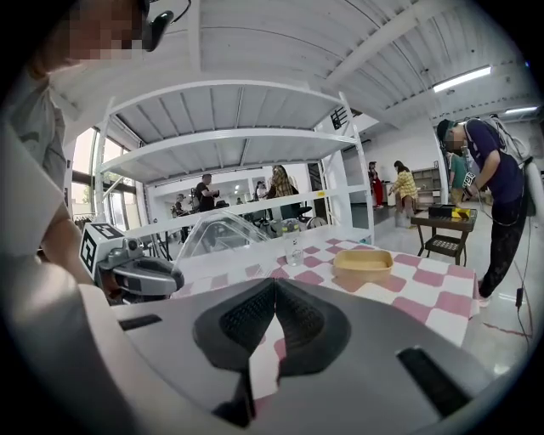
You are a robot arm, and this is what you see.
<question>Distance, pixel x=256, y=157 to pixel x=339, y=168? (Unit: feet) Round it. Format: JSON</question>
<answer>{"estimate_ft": 3}</answer>
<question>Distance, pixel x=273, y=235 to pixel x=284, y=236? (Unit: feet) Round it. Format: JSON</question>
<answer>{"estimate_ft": 7}</answer>
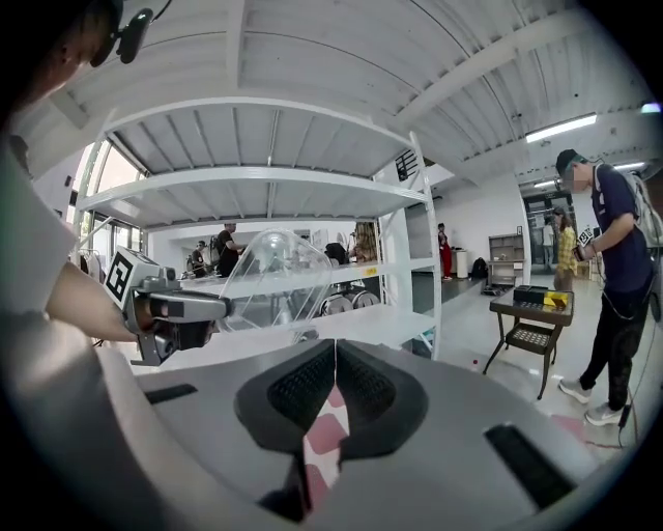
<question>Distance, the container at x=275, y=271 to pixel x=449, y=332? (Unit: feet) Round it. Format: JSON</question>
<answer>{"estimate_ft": 8}</answer>
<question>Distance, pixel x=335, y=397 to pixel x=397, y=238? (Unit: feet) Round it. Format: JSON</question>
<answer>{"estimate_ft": 4}</answer>
